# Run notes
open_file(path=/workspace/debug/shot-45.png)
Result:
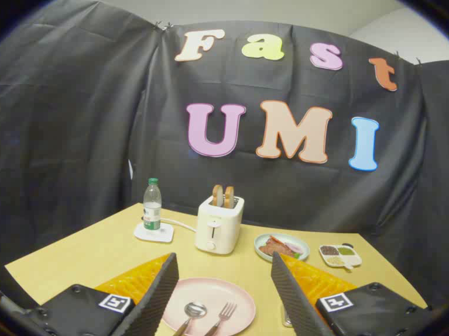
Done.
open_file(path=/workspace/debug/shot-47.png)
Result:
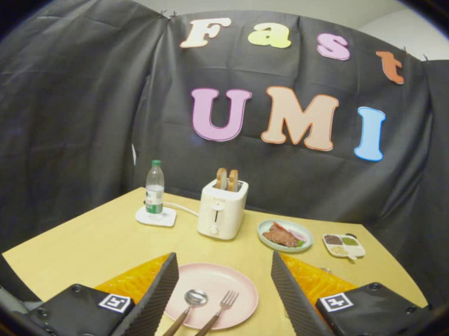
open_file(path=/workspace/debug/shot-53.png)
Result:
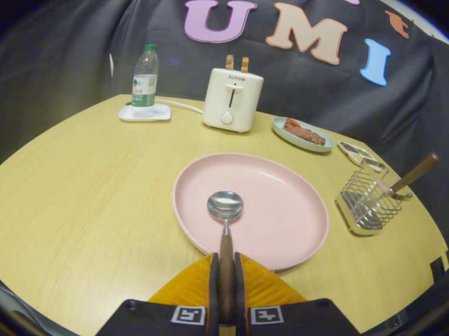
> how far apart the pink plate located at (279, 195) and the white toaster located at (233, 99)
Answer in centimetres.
26.4 cm.
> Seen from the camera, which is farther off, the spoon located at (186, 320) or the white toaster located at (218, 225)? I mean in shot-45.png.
The white toaster.
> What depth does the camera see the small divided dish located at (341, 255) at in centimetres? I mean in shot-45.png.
53.5 cm.
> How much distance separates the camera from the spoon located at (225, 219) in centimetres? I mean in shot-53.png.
20.6 cm.
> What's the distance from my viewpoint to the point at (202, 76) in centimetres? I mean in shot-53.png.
74.9 cm.
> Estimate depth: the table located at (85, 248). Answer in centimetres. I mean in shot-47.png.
36.4 cm.
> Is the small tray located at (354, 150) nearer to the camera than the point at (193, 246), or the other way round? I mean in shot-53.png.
The point at (193, 246).
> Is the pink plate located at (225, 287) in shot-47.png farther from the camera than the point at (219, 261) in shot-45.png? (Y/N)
N.
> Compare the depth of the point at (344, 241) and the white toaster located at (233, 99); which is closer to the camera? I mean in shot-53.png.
The point at (344, 241).
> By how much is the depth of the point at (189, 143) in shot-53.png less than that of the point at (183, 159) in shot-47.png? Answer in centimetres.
62.3 cm.
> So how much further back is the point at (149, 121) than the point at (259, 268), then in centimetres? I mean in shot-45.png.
48.5 cm.
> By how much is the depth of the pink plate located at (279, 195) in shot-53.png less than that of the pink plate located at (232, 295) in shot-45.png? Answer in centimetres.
7.4 cm.
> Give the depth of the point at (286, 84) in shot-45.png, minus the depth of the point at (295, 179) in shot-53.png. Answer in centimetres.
59.9 cm.
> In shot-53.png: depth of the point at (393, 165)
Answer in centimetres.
83.6 cm.
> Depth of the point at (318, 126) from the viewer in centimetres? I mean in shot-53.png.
81.7 cm.
